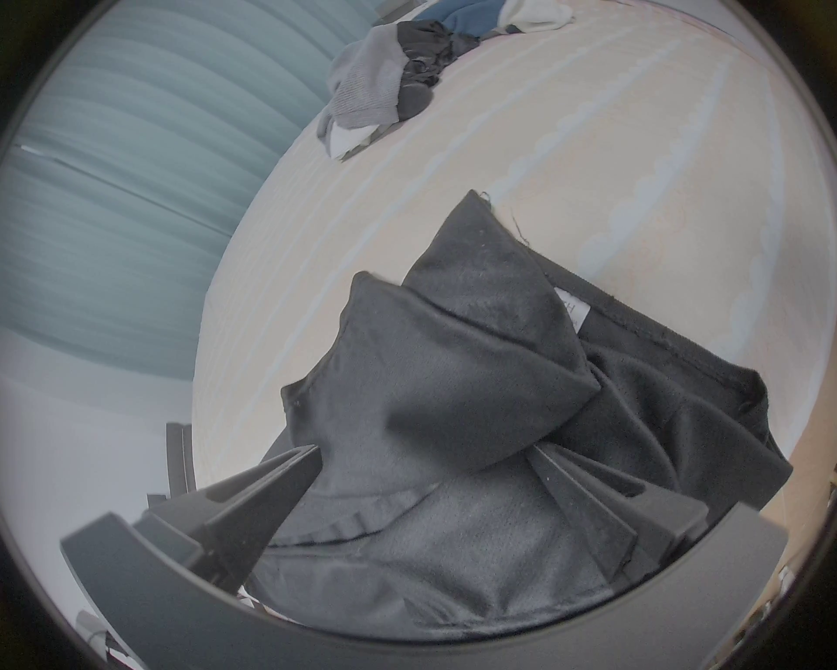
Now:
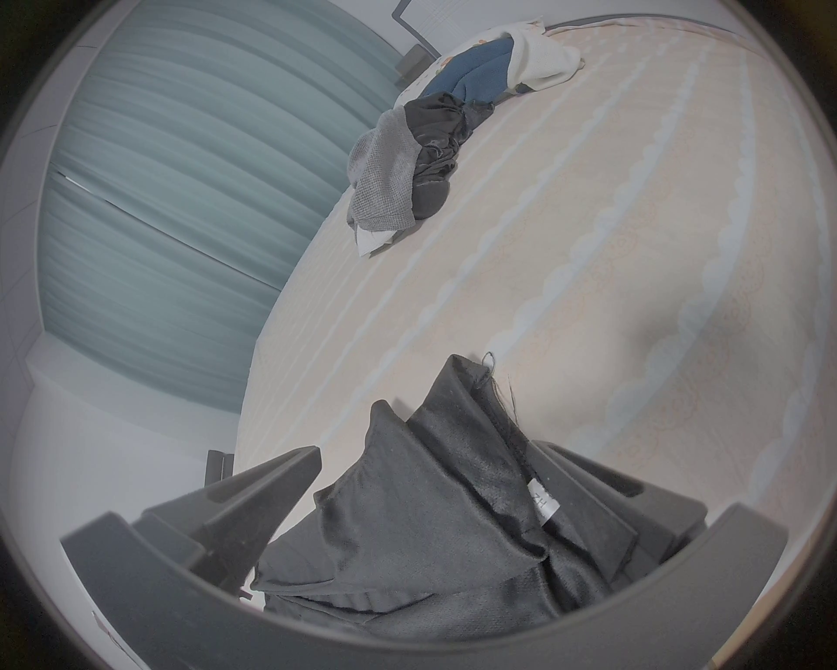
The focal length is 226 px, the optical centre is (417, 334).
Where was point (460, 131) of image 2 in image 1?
[446, 55]
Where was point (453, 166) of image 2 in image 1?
[437, 80]
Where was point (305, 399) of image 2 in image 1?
[266, 314]
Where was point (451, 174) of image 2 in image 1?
[435, 86]
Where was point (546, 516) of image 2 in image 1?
[578, 321]
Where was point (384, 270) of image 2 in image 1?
[360, 165]
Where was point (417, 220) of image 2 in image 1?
[400, 119]
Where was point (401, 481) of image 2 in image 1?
[392, 341]
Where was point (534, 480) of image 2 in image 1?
[556, 288]
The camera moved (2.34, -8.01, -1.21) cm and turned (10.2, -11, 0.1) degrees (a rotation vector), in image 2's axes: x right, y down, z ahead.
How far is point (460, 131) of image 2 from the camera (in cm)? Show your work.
In image 1: (446, 55)
Lens distortion: too large to triangulate
Estimated depth ≈ 29.0 cm
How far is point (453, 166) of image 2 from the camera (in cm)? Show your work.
In image 1: (437, 80)
Lens distortion: too large to triangulate
Estimated depth ≈ 27.8 cm
